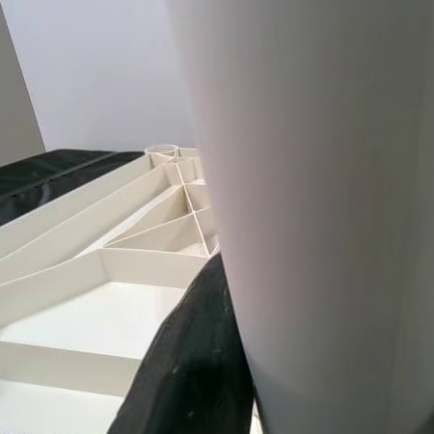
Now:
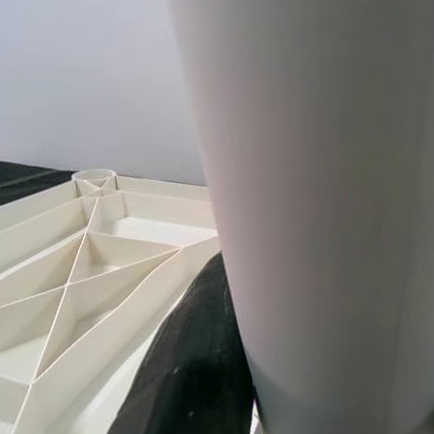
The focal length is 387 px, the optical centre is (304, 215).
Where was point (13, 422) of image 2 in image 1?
hidden
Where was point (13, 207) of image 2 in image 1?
[113, 175]
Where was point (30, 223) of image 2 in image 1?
[133, 184]
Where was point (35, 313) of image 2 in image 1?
[179, 232]
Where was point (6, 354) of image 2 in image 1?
[172, 256]
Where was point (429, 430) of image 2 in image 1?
on the gripper
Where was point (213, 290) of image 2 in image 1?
on the gripper
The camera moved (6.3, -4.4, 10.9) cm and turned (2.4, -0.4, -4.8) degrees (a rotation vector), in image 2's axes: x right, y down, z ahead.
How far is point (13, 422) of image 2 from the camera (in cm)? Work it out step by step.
Match in image 1: hidden, so can't triangulate
Depth ≈ 19.1 cm
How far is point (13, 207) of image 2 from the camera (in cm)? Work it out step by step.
Match in image 1: (113, 175)
Lens distortion: small
With the camera's turn undone = (113, 175) rotated by (-2.4, 0.4, 4.8) degrees = (120, 176)
Parallax in x = 120 − 13 = 107 px
Pixels from centre = 120 − 304 = -184 px
Depth = (focal length × move right − pixels from centre × move ahead) / parallax = (387 × 6.3 − (-184) × 10.9) / 107 = (2438.1 − (-2005.6)) / 107 = 4443.7 / 107 = 41.5 cm
